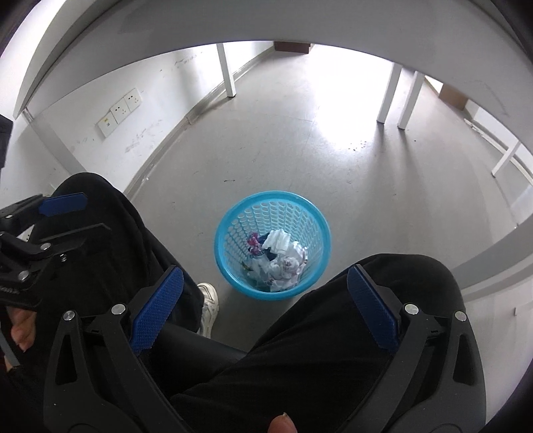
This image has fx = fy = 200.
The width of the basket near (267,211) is 26.9 cm.
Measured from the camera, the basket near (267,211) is 57.6 cm away.
